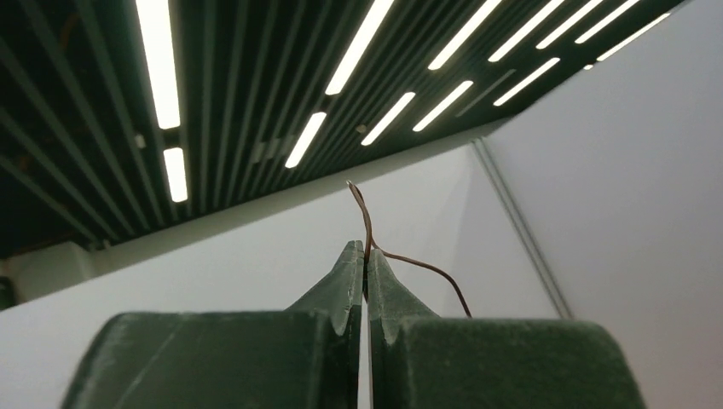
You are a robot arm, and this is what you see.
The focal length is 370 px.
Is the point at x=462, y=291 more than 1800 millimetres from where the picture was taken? No.
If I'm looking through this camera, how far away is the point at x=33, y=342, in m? Estimated at 0.546 metres.
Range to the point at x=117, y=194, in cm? 271.3 centimetres from the camera.
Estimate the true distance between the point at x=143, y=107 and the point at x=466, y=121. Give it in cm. My estimate is 361.0 centimetres.
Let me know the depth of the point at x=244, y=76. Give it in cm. That's 212.9 centimetres.
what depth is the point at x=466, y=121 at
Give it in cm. The camera is 458.2 centimetres from the point at x=466, y=121.
